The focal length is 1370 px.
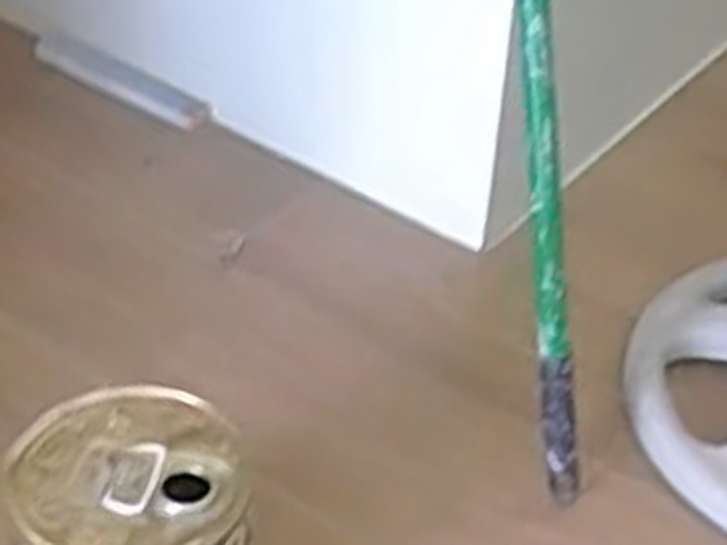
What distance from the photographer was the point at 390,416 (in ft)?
3.95

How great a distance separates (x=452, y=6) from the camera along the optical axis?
4.638ft

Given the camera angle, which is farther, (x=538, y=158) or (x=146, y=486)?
(x=538, y=158)

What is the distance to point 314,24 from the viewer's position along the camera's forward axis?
4.961 feet

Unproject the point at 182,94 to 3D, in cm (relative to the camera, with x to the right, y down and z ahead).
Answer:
(-21.3, -20.9, 164.3)

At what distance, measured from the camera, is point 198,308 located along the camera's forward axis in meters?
1.31

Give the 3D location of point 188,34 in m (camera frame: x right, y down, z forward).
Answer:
(-0.199, -0.271, 1.597)

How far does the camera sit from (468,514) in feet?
3.69

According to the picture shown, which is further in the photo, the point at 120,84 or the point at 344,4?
the point at 120,84

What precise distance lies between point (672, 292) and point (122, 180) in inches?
23.75

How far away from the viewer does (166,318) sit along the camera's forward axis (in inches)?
51.47

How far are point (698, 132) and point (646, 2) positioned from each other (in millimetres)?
326

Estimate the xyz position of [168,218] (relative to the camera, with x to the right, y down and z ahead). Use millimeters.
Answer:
(-207, -57, 1473)

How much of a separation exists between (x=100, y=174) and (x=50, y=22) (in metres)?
0.27

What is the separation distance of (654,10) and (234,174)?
49.8 cm

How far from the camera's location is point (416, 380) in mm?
1231

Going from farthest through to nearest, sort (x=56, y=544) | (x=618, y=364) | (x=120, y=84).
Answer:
1. (x=120, y=84)
2. (x=618, y=364)
3. (x=56, y=544)

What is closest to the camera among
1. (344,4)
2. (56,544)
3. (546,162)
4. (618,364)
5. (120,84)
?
(56,544)

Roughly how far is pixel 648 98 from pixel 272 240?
52.3cm

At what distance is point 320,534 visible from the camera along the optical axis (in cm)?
112.2

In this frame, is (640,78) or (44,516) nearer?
(44,516)

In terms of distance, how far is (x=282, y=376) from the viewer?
123.8cm

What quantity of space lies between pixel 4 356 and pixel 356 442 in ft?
1.11
